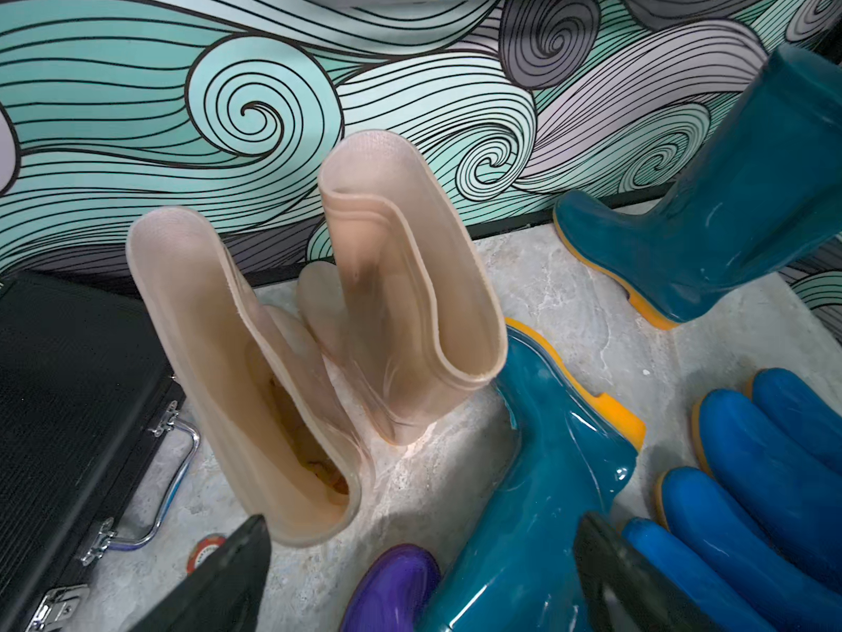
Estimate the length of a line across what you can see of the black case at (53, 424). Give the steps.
Actual span ≈ 28.5 cm
Endpoints: (53, 279), (53, 597)
Span in pixels = 597 - 279 = 318 px
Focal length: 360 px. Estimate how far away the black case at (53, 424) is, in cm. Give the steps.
Depth = focal length * actual span / span in pixels = 360 * 28.5 / 318 = 32.3 cm
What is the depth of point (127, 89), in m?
0.297
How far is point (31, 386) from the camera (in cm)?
33.4
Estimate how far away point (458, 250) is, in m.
0.191
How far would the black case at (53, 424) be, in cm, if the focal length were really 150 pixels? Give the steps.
Depth = focal length * actual span / span in pixels = 150 * 28.5 / 318 = 13.4 cm
